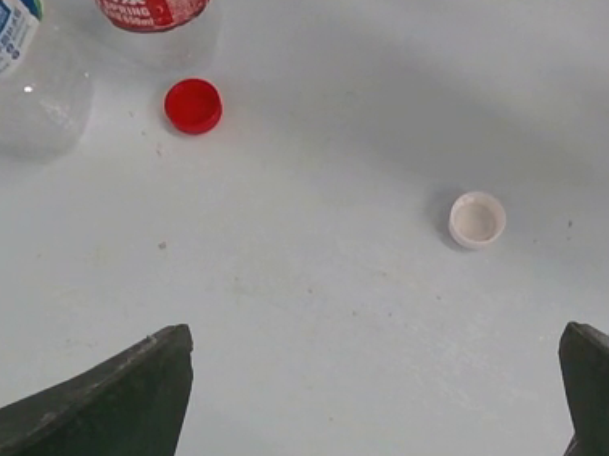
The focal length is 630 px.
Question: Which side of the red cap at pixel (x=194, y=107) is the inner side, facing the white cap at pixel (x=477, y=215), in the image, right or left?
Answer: right

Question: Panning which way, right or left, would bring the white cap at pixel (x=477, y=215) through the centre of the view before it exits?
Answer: right

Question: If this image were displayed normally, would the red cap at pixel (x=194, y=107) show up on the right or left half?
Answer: left

